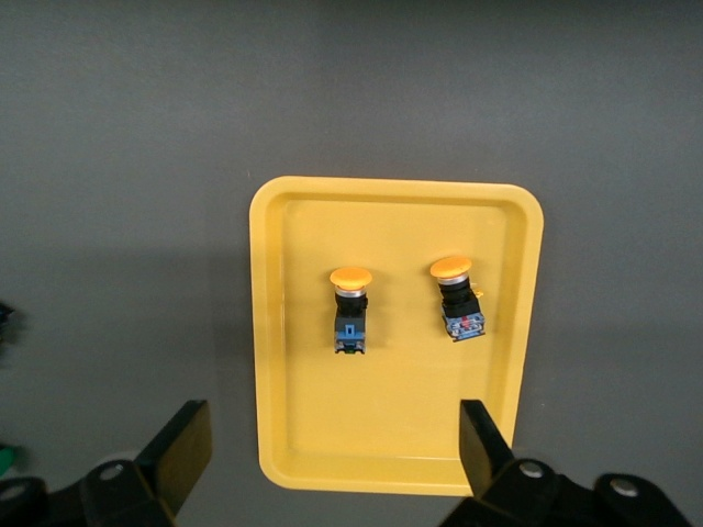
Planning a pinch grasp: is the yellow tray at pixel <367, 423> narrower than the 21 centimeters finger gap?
Nope

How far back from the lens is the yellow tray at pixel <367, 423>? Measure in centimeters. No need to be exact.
47 centimeters

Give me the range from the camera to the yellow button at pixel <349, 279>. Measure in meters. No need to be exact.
0.39 meters

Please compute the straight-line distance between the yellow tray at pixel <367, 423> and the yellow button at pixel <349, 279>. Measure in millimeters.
182 millimeters

